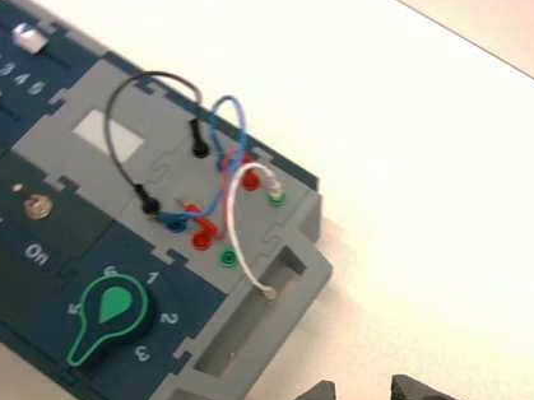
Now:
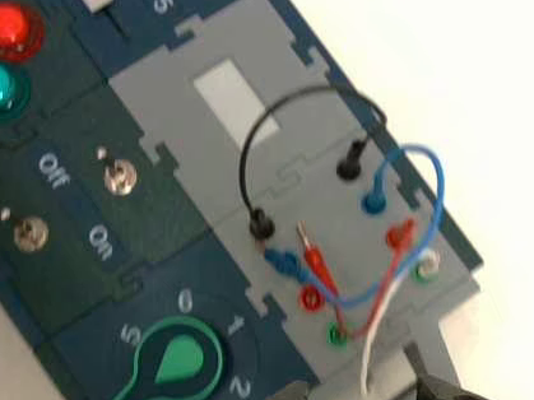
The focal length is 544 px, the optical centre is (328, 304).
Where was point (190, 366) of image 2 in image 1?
[123, 305]
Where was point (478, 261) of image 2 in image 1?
[314, 179]
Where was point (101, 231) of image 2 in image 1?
[35, 246]
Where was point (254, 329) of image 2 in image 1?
[166, 274]
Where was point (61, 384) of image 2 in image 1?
[34, 360]
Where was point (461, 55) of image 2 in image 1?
[274, 69]
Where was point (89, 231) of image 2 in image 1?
[26, 249]
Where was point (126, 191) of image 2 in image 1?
[45, 214]
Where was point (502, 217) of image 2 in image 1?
[344, 165]
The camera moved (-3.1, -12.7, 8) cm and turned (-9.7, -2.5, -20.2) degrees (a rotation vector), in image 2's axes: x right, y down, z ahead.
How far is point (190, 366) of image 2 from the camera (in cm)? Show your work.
In image 1: (123, 305)
Lens distortion: small
Without the rotation = (123, 305) rotated by (9.7, 2.5, 20.2) degrees = (173, 147)
Parallax in y = 147 - 366 = -219 px
Pixels from centre = 147 - 304 = -157 px
Depth = (focal length * move down - pixels from centre * move ahead) / parallax = (544 * (-12.7) - (-157) * 8) / (-219) = (-6908.8 - (-1256)) / (-219) = -5652.8 / (-219) = 25.8 cm
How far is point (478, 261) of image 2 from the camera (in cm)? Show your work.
In image 1: (314, 179)
Lens distortion: small
Without the rotation = (314, 179) rotated by (9.7, 2.5, 20.2) degrees = (400, 86)
Parallax in y = 86 - 261 = -175 px
Pixels from centre = 86 - 304 = -218 px
Depth = (focal length * move down - pixels from centre * move ahead) / parallax = (544 * (-12.7) - (-218) * 8) / (-175) = (-6908.8 - (-1744)) / (-175) = -5164.8 / (-175) = 29.5 cm
